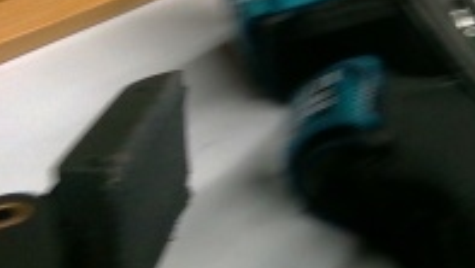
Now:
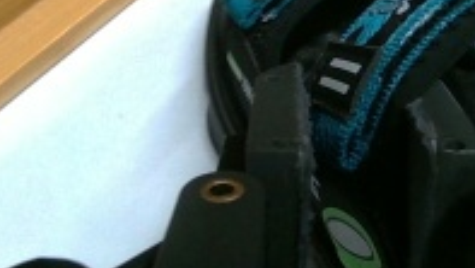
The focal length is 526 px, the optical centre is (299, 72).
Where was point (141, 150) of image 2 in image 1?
hidden
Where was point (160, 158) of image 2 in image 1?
hidden
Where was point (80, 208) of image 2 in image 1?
hidden
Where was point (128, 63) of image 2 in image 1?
out of view
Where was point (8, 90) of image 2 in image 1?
out of view
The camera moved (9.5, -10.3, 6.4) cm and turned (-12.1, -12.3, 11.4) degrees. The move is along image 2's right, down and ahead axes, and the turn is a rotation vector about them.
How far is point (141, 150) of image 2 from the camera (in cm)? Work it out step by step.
In image 1: hidden, so can't triangulate
Depth ~ 16.8 cm
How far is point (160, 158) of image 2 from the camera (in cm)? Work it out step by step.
In image 1: hidden, so can't triangulate
Depth ~ 16.7 cm
